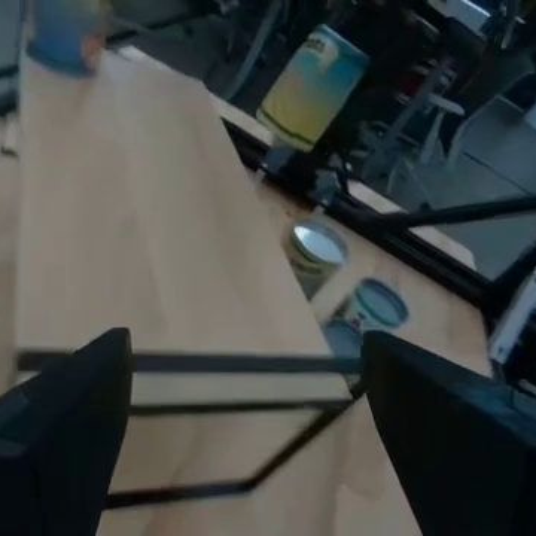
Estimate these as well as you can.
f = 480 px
How far does the blue can seen at x=67, y=43 sit to either side of the jaws?
a: right: 134 mm b: left: 134 mm

b: left: 134 mm

How far does the hand need to go straight ahead to be even with the blue can seen at x=67, y=43?
a: 184 mm b: 353 mm

b: 353 mm

What's the vertical misalignment between the gripper heading and the blue can seen at x=67, y=43, seen in the wrist cam?
a: up: 100 mm b: down: 100 mm

a: up: 100 mm

